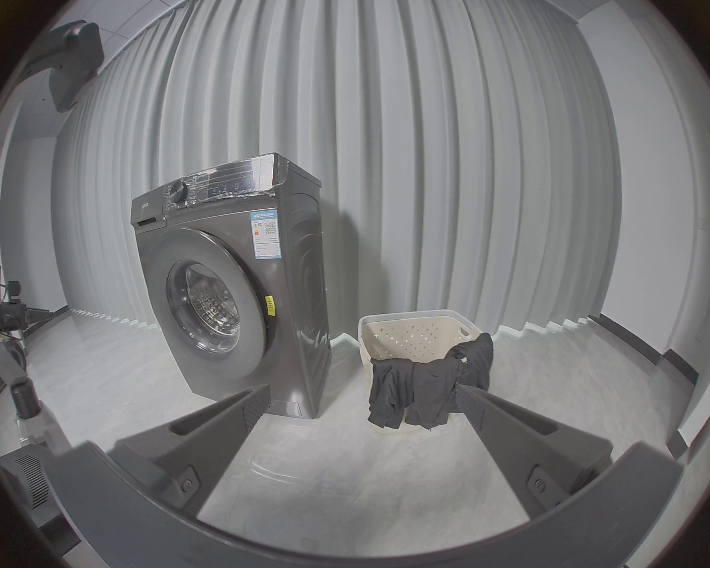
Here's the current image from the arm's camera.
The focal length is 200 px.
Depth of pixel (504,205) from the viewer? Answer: 0.860 meters.
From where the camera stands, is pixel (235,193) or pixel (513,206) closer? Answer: I'd say pixel (235,193).
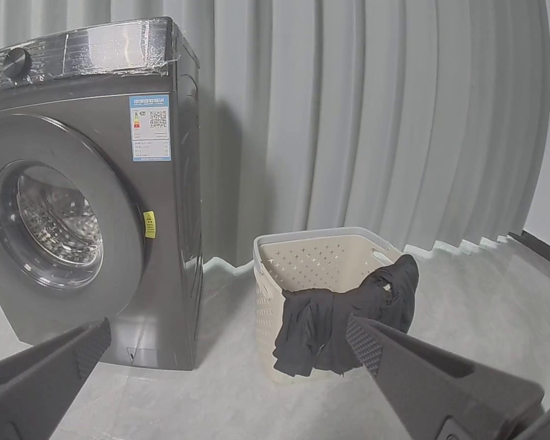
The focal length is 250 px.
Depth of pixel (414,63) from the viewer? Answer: 0.947 meters.
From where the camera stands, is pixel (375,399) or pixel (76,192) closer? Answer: I'd say pixel (76,192).
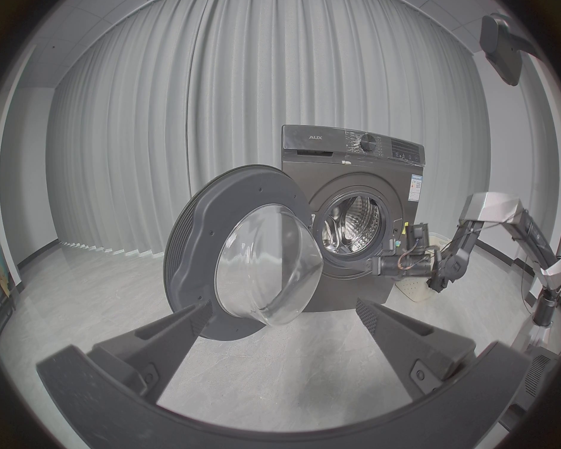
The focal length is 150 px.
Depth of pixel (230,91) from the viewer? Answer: 0.816 meters.
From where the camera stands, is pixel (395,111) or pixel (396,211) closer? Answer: I'd say pixel (396,211).
